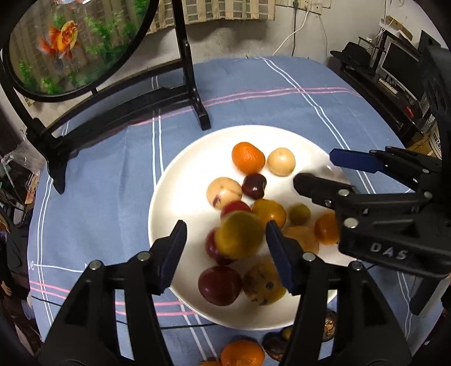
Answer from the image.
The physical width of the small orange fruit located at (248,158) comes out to 4.3 cm.
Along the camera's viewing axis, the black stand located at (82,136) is 25.5 cm out.
